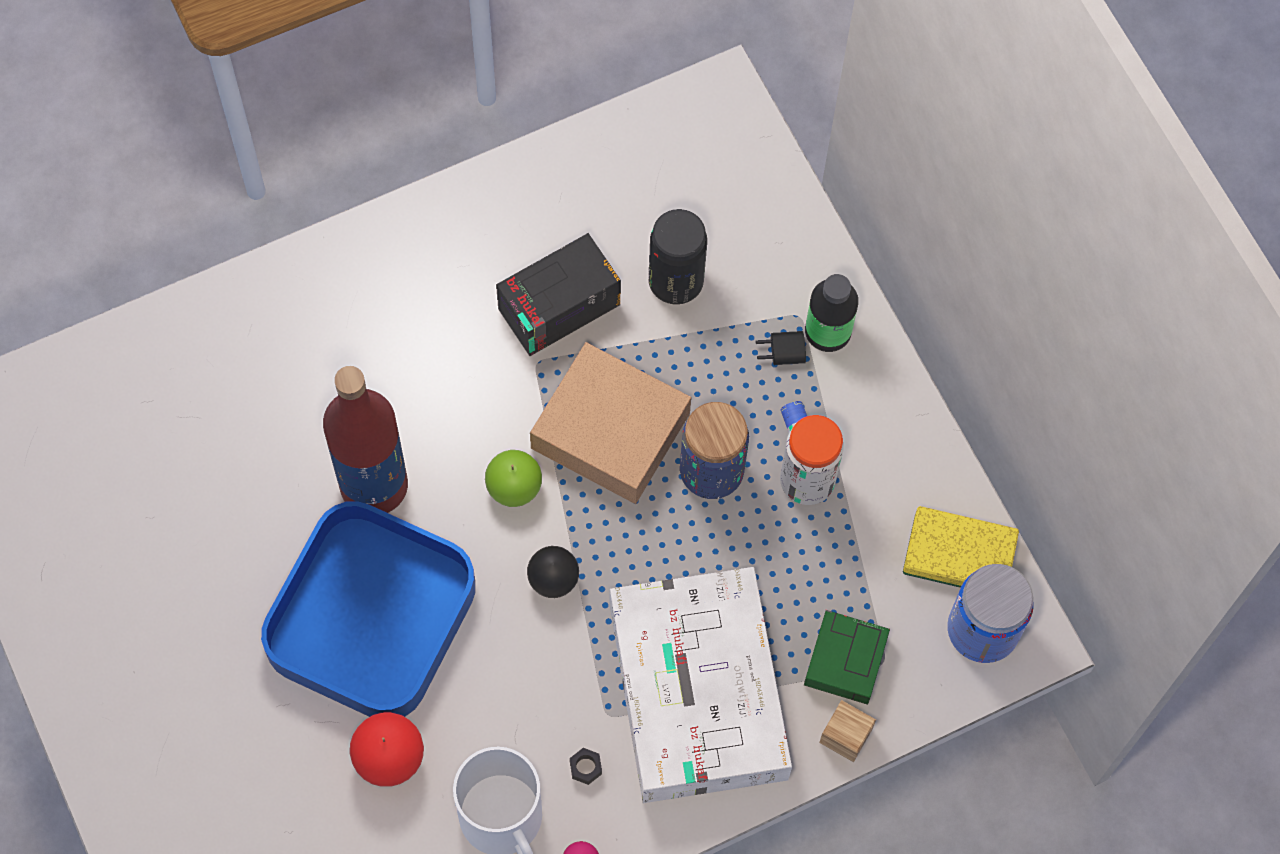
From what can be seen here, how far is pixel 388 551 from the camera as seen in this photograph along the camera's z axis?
2.814 m

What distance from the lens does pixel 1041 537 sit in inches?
130.37

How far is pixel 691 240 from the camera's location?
2.819m

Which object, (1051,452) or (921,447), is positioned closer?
(921,447)

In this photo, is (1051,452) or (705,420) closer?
(705,420)

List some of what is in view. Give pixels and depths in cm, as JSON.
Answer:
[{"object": "bottle", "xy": [831, 314], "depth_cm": 282.8}]

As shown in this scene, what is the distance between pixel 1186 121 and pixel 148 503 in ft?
6.075

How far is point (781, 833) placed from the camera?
352.3 cm

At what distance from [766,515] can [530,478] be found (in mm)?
266

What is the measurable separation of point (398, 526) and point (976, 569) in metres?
0.630

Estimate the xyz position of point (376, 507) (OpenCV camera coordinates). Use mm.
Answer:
(-288, 88, 2807)

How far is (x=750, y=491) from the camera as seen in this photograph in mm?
2848

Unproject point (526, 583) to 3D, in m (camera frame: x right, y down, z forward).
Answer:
(-0.124, 0.171, 2.806)

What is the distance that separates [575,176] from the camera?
298.9 cm

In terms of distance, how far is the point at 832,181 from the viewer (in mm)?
3520

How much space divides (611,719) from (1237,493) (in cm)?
69.8

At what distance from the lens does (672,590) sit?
2.743 meters
